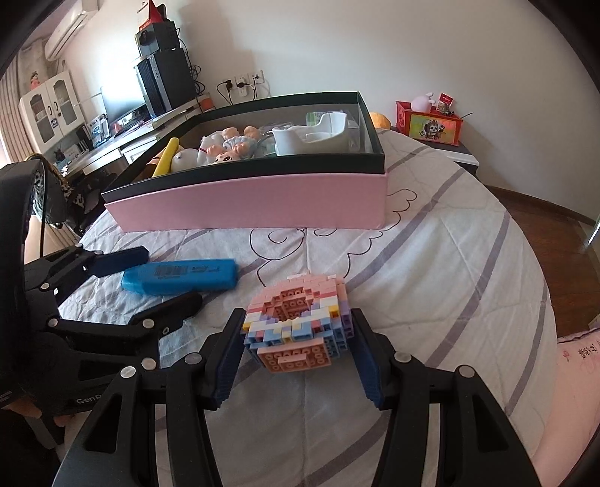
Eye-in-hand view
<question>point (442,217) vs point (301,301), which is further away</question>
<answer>point (442,217)</answer>
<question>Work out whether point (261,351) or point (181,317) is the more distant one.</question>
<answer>point (181,317)</answer>
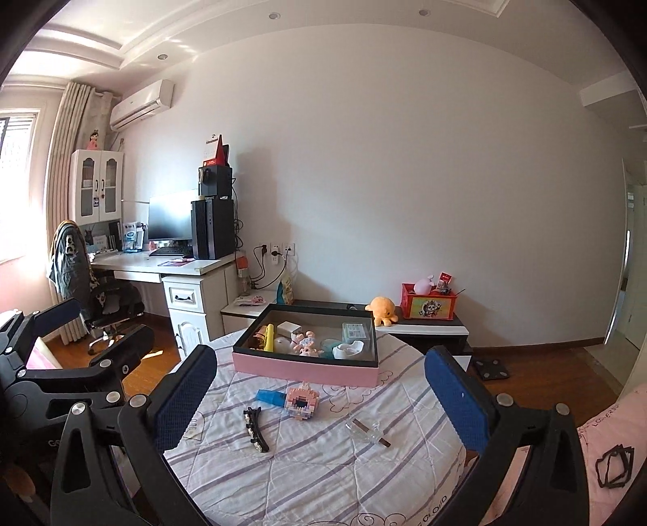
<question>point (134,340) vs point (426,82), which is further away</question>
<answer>point (426,82)</answer>
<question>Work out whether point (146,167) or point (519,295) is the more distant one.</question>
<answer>point (146,167)</answer>
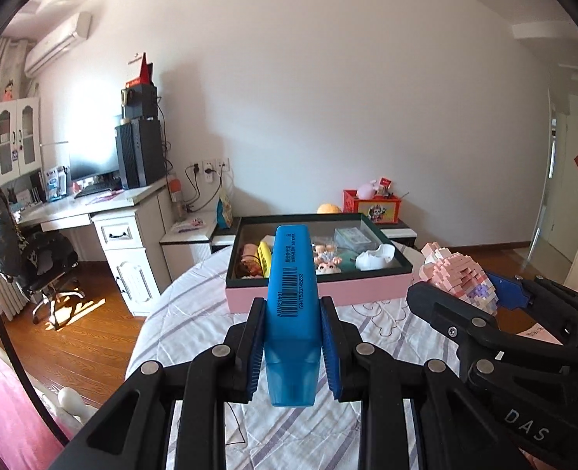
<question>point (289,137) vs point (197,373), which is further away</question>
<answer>point (289,137)</answer>
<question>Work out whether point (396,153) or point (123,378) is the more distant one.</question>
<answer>point (396,153)</answer>
